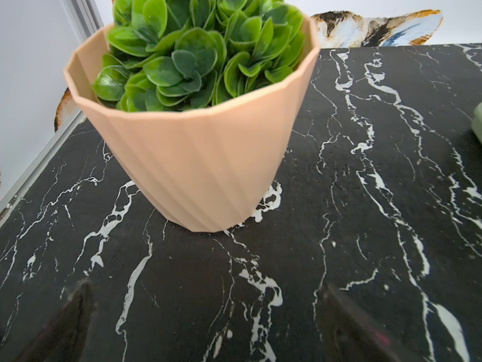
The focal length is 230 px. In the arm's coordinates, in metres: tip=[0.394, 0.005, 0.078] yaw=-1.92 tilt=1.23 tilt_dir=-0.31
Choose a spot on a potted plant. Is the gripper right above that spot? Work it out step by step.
Potted plant: at (189, 81)
Where the gripper would land: (217, 332)
Offset right in the picture ≈ -0.005 m
Offset up in the picture ≈ 0.083 m
Picture right, in the arm's axes = (cos(yaw), sin(yaw)) = (cos(-1.92), sin(-1.92)) = (-0.342, -0.940)
Picture up, in the arm's axes = (-sin(yaw), cos(yaw)) = (0.940, -0.342)
Move = offset right * picture right + offset up * picture up = -0.005 * (-0.342, -0.940) + 0.083 * (0.940, -0.342) = (0.080, -0.024) m
Goal = tip + move = (0.394, 0.005) + (0.080, -0.024) = (0.474, -0.019) m
Distance to move = sqrt(0.080^2 + (-0.024)^2) = 0.084 m
Lined up (within 0.02 m)? 0.084 >= 0.02, so no
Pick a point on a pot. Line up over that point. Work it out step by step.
Pot: at (200, 159)
Where the gripper would land: (217, 332)
Offset right in the picture ≈ -0.001 m
Offset up in the picture ≈ 0.046 m
Picture right, in the arm's axes = (cos(yaw), sin(yaw)) = (cos(-1.92), sin(-1.92)) = (-0.342, -0.940)
Picture up, in the arm's axes = (-sin(yaw), cos(yaw)) = (0.940, -0.342)
Move = offset right * picture right + offset up * picture up = -0.001 * (-0.342, -0.940) + 0.046 * (0.940, -0.342) = (0.044, -0.015) m
Goal = tip + move = (0.394, 0.005) + (0.044, -0.015) = (0.438, -0.010) m
Distance to move = sqrt(0.044^2 + (-0.015)^2) = 0.046 m
Lined up already (within 0.02 m)? 0.046 >= 0.02, so no
